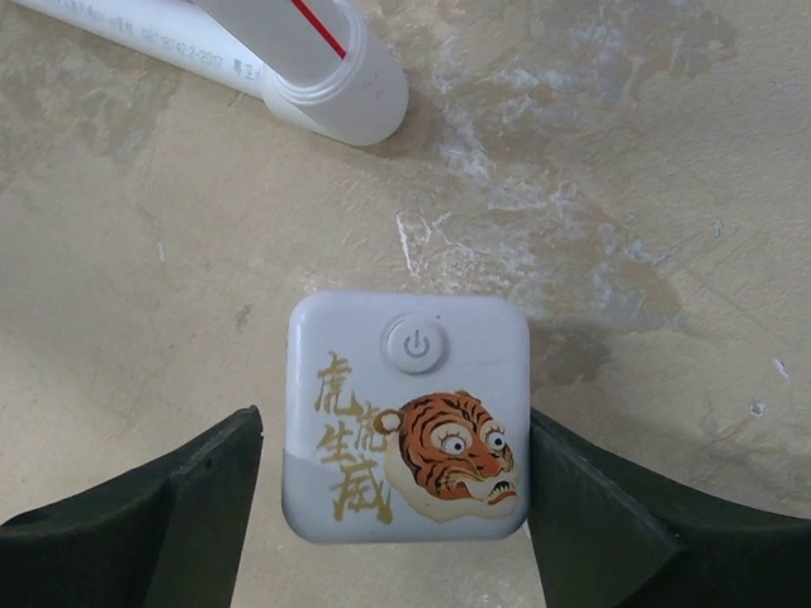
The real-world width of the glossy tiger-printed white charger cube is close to 5.4 cm.
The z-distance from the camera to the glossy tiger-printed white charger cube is 12.1 cm.
